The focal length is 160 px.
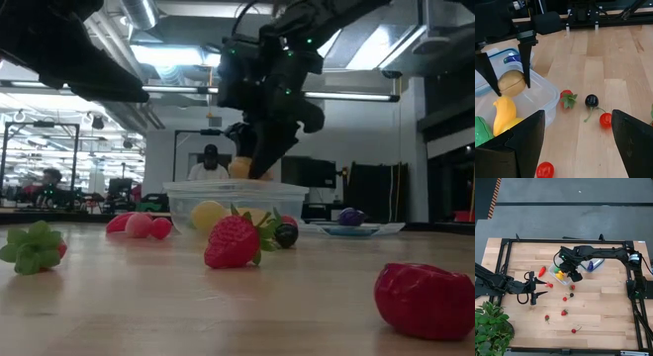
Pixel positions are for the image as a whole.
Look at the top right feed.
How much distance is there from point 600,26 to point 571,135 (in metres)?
0.459

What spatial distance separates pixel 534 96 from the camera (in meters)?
0.351

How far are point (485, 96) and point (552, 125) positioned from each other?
7.48 inches

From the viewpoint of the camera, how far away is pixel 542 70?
0.426 meters

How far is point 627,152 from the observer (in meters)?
0.085

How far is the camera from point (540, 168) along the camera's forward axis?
0.215 meters

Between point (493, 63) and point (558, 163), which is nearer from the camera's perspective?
point (558, 163)

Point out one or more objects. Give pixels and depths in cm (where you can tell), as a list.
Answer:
- clear tupperware [545, 96]
- dark berry [591, 101]: 29.9 cm

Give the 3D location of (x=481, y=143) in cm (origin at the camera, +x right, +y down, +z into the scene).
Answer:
(-12.9, 8.4, 24.7)

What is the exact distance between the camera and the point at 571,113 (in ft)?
1.002

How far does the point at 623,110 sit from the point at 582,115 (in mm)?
75

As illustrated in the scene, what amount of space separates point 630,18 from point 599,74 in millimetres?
324

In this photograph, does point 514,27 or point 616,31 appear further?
point 616,31

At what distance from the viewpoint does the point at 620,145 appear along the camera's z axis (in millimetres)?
92

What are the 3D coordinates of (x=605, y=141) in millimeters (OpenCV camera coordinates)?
(67, 83, 254)

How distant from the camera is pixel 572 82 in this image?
375 mm

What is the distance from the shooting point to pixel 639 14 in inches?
22.95

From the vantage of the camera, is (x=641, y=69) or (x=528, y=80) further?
(x=641, y=69)
